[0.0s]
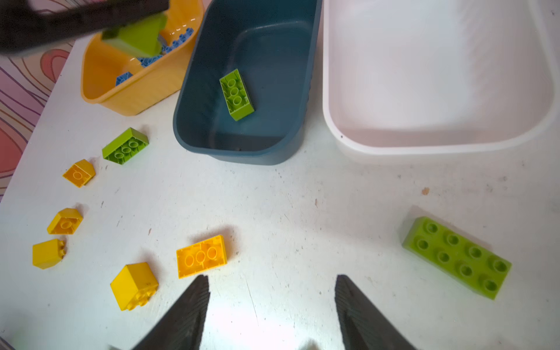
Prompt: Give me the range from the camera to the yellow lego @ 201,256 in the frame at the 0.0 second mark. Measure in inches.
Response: About 9.4 in

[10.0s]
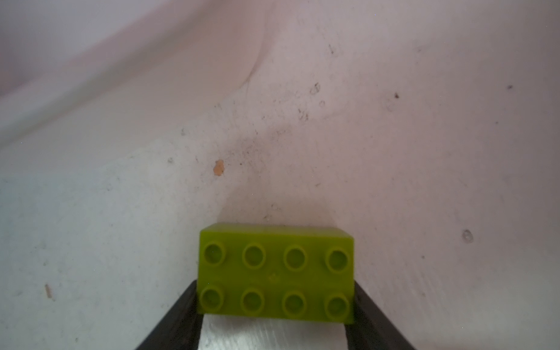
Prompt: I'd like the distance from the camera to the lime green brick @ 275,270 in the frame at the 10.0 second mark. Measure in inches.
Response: About 3.2 in

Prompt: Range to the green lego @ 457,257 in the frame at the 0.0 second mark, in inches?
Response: About 6.5 in

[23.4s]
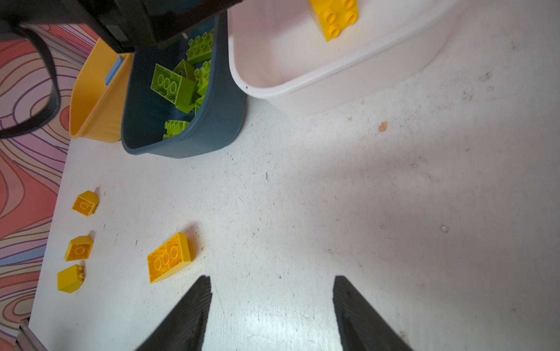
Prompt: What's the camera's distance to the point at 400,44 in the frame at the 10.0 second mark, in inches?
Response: About 4.3 in

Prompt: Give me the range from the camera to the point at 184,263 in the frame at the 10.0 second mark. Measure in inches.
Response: About 4.0 in

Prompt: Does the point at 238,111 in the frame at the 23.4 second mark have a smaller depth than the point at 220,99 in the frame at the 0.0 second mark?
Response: Yes

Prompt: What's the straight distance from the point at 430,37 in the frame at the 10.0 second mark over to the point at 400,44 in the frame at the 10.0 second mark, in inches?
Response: About 0.6 in

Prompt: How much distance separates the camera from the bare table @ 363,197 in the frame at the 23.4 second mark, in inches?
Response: About 6.0 in

